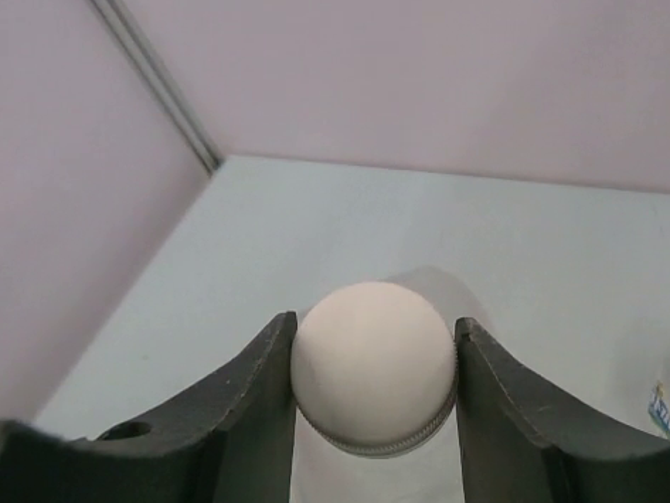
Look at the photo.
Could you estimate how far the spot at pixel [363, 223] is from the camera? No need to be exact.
Roughly 76cm.
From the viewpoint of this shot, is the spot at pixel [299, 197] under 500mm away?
No.
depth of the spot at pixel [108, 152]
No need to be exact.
Roughly 85cm.
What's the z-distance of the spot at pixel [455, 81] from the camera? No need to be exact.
Roughly 64cm.
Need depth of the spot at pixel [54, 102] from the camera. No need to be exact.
Roughly 77cm.
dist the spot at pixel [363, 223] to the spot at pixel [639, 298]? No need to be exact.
Roughly 36cm.
